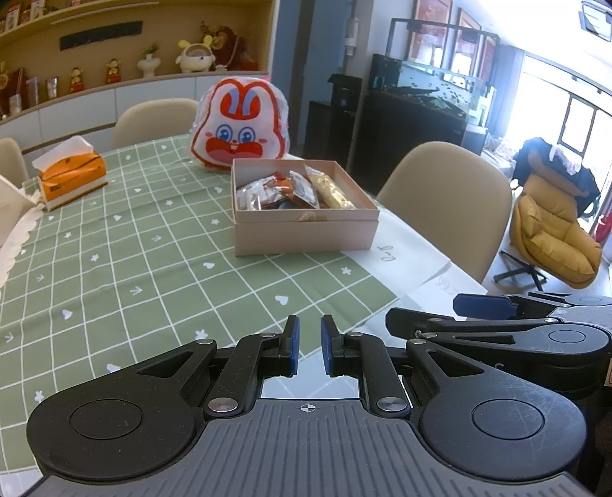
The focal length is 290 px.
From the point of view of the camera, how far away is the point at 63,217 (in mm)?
388

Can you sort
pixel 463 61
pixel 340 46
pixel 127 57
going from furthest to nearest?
pixel 463 61
pixel 340 46
pixel 127 57

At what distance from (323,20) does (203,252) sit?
10.397 feet

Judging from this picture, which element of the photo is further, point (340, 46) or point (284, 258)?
point (340, 46)

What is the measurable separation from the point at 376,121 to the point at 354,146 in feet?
1.179

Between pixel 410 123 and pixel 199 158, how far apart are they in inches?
74.45

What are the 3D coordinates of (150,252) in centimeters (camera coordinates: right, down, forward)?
(-21.5, -0.1, 35.2)

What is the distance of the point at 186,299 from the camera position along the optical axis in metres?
0.297

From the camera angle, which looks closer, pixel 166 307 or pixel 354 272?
pixel 166 307

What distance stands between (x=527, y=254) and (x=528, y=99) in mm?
3363

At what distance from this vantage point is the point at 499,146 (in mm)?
3387

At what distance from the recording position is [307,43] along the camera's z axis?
8.617ft

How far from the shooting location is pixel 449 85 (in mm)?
1688

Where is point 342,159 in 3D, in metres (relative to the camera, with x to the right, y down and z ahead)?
(0.322, -0.849, 2.522)

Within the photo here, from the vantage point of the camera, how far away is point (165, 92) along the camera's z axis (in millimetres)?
1121

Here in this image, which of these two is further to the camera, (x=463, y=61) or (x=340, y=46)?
(x=463, y=61)

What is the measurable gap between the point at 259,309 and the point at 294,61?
3332 millimetres

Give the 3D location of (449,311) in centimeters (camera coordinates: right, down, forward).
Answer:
(18.4, 7.7, 33.3)

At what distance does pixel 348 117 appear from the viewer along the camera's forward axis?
228.2 centimetres

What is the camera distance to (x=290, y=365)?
0.303 ft

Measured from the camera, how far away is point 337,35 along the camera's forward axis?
7.456 feet

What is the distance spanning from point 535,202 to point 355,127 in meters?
1.640

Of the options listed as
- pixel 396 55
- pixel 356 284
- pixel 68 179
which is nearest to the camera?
pixel 356 284
